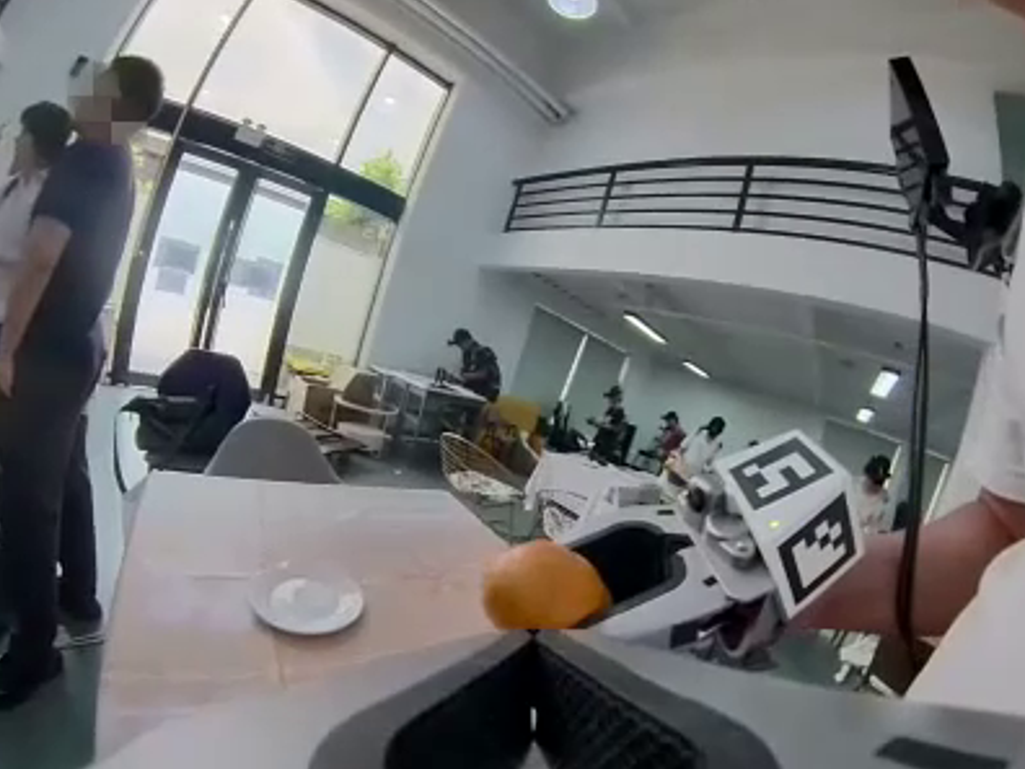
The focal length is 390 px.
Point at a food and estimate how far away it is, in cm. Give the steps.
Position in the image: (539, 583)
Edges: (485, 585), (604, 585)
Span in pixels = 604 - 485 = 119 px
True span ~ 6.6 cm
Depth = focal length * true span / span in pixels = 390 * 6.6 / 119 = 21.6 cm
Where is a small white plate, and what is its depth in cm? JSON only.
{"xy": [291, 601], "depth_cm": 44.4}
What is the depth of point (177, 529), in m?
0.47
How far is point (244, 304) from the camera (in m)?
3.49
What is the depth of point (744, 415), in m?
5.47
